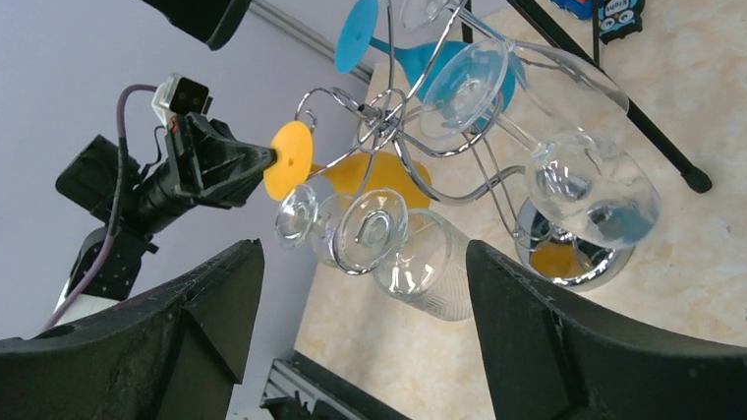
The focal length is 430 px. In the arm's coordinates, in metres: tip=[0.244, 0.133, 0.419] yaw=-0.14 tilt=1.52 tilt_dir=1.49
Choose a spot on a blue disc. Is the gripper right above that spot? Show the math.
Blue disc: at (359, 26)
Where the gripper would land: (716, 390)
Error right in the picture ≈ -0.076 m
Error up in the picture ≈ 0.271 m
Picture right, in the arm's axes = (cos(yaw), sin(yaw)) = (cos(-0.14), sin(-0.14)) = (0.990, -0.140)
Picture up, in the arm's axes = (-sin(yaw), cos(yaw)) = (0.140, 0.990)
Move = error right · picture right + error up · picture up = -0.076 · (0.990, -0.140) + 0.271 · (0.140, 0.990) = (-0.037, 0.279) m
Target = tip + move = (0.244, 0.133) + (-0.037, 0.279) = (0.207, 0.412) m
Distance to move = √((-0.037)² + 0.279²) = 0.281 m
Lined up (within 0.02 m)? 0.281 ≥ 0.02, so no
